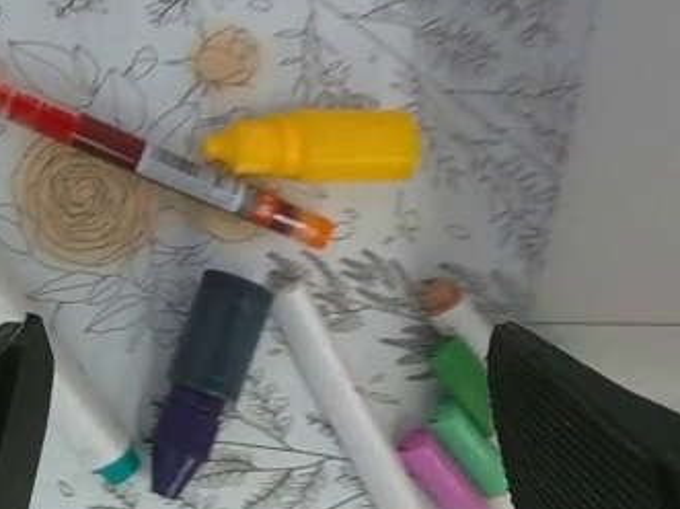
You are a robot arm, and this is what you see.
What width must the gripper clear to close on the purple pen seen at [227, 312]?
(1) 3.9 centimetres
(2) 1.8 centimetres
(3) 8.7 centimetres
2
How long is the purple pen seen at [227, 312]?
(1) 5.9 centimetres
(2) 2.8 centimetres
1
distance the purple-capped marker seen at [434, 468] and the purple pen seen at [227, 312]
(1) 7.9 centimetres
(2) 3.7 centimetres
1
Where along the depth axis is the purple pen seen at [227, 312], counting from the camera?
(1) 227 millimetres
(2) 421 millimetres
1
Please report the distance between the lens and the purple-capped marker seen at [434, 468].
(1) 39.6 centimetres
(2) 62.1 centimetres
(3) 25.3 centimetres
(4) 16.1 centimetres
3
